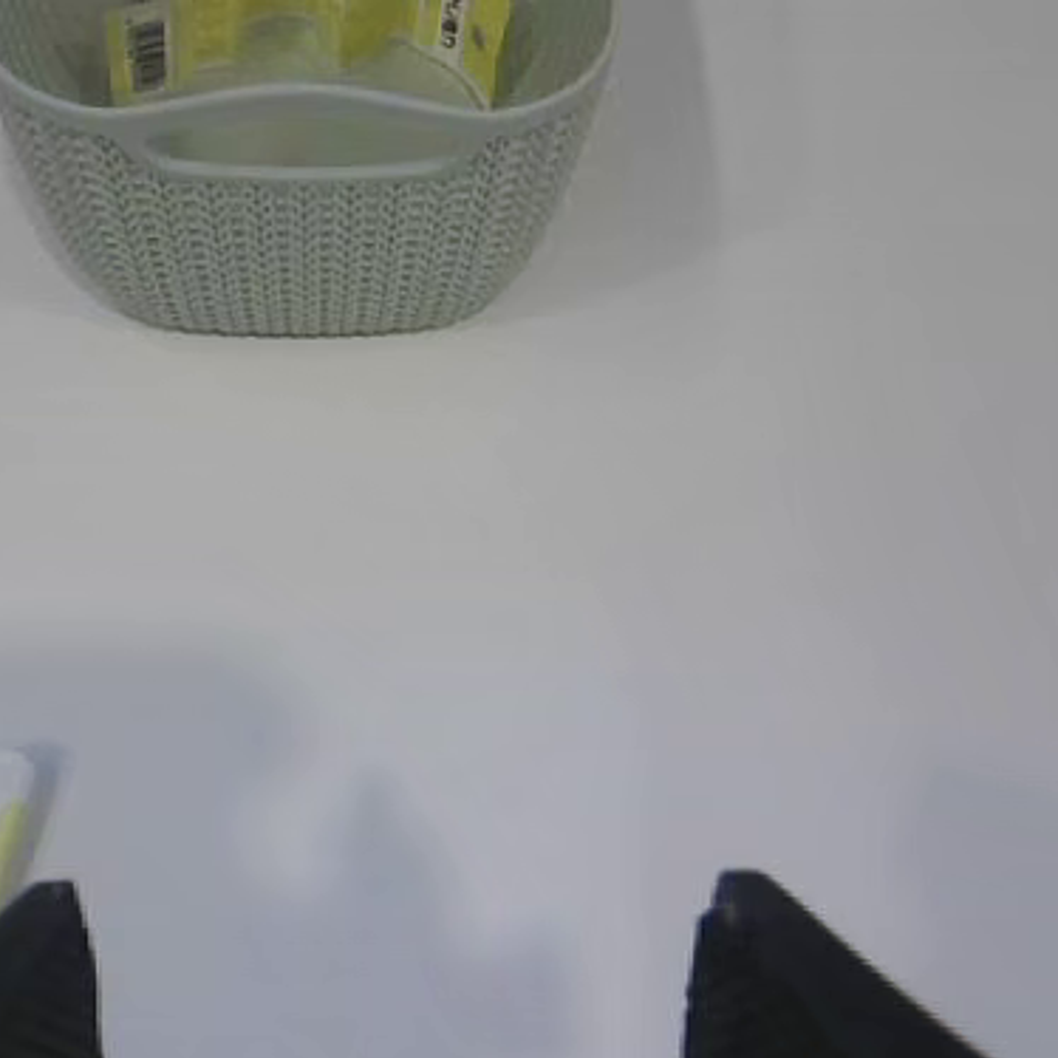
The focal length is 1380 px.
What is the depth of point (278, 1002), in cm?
30.6
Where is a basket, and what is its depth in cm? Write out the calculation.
Pixel: (199, 239)
Endpoints: (24, 168), (570, 168)
Size in the image = 570 - 24 = 546 px
Physical size ≈ 13.0 cm
Distance = focal length · physical size / size in the image = 1380 · 13.0 / 546 = 32.9 cm
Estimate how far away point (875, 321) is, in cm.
39.8
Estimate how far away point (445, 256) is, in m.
0.349
